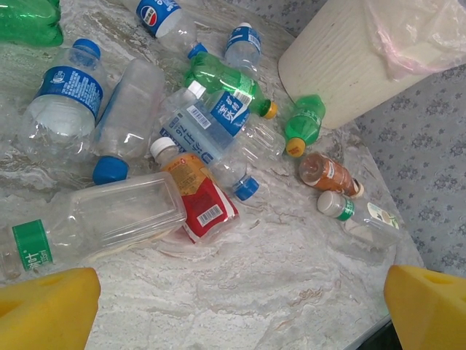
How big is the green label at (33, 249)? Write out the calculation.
True span ~ 3.4 cm
Edges: (26, 223), (38, 266)
Span in pixels = sqrt((38 - 26)**2 + (266 - 223)**2) = 45 px
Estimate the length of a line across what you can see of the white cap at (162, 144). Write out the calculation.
True span ~ 2.8 cm
Edges: (151, 152), (171, 139)
Span in pixels = sqrt((171 - 151)**2 + (152 - 139)**2) = 24 px
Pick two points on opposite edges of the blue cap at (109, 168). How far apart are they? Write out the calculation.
True span ~ 3.2 cm
Edges: (93, 172), (127, 165)
Span in pixels = sqrt((127 - 93)**2 + (172 - 165)**2) = 35 px
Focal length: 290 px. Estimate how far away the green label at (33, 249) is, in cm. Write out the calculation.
Depth = focal length * true span / span in pixels = 290 * 3.4 / 45 = 21.9 cm
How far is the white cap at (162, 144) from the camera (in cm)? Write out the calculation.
Depth = focal length * true span / span in pixels = 290 * 2.8 / 24 = 33.8 cm
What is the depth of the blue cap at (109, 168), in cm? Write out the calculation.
Depth = focal length * true span / span in pixels = 290 * 3.2 / 35 = 26.5 cm
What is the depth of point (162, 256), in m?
0.308
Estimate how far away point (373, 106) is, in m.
0.590
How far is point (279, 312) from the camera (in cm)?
36.3
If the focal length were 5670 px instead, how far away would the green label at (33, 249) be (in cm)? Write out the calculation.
Depth = focal length * true span / span in pixels = 5670 * 3.4 / 45 = 428.4 cm
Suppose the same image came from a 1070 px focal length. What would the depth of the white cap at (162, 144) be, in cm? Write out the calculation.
Depth = focal length * true span / span in pixels = 1070 * 2.8 / 24 = 124.8 cm
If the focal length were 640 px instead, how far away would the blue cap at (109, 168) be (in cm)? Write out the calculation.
Depth = focal length * true span / span in pixels = 640 * 3.2 / 35 = 58.5 cm
